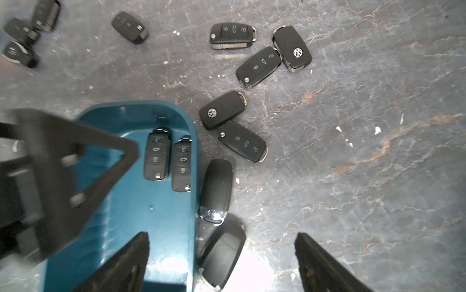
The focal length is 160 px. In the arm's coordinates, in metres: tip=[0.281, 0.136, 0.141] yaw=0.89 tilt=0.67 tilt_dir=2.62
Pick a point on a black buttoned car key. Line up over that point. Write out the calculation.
Black buttoned car key: at (259, 66)
Spot straight below the gripper: (236, 206)
Error right in the picture ~ 0.034 m
Error up in the picture ~ 0.181 m
Picture right, in the arm's axes = (cos(yaw), sin(yaw)) = (cos(0.89), sin(0.89)) = (0.629, 0.777)
Picture up, in the arm's axes = (-sin(yaw), cos(yaw)) = (-0.777, 0.629)
Move = error right * picture right + error up * picture up = 0.034 * (0.629, 0.777) + 0.181 * (-0.777, 0.629) = (-0.119, 0.140) m
Target = tip + move = (0.281, 0.136) + (-0.119, 0.140) = (0.162, 0.276) m
Length of the move = sqrt((-0.119)**2 + 0.140**2) = 0.184 m
Lined up already (within 0.02 m)? 0.184 >= 0.02, so no
